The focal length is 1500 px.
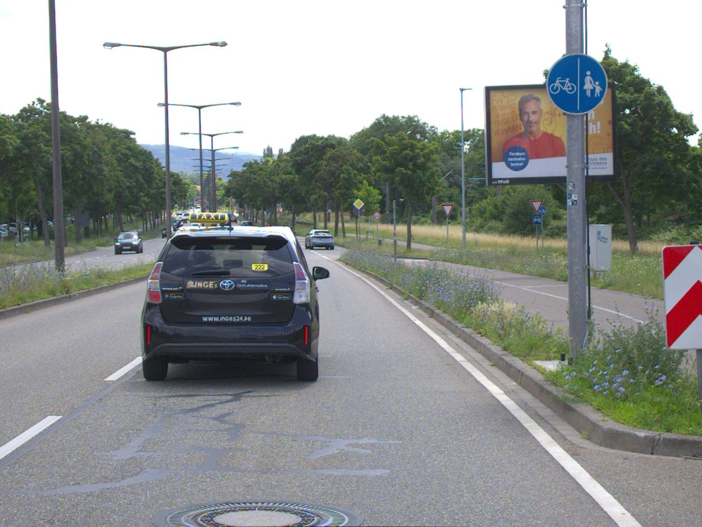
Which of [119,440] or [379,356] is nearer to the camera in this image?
[119,440]

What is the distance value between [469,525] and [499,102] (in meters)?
35.4

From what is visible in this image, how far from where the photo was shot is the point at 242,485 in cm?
912

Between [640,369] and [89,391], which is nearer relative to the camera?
[640,369]

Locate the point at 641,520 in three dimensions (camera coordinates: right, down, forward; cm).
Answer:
(157, 138, 815)

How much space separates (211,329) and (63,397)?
62.0 inches

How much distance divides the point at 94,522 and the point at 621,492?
316cm

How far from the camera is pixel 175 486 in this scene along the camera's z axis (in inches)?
356

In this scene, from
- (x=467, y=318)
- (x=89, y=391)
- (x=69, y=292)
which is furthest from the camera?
(x=69, y=292)

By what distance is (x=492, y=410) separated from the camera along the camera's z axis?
1306 cm

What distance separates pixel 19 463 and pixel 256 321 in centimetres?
397

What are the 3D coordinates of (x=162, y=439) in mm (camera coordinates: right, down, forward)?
(-1385, 1290, 11060)

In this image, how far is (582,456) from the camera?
1048 cm

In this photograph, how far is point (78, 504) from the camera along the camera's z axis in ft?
27.4

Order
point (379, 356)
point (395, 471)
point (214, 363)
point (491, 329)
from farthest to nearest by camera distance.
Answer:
point (491, 329) > point (379, 356) > point (214, 363) > point (395, 471)

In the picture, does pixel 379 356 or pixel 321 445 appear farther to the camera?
pixel 379 356

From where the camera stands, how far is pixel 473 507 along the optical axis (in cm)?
844

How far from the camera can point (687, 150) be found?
7959cm

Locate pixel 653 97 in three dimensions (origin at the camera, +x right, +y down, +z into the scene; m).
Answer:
(15.87, -8.64, 78.96)

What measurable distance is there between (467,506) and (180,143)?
6104cm

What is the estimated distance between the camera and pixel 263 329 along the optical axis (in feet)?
44.9

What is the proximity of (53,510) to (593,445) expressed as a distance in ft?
14.3

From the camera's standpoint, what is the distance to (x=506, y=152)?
1688 inches
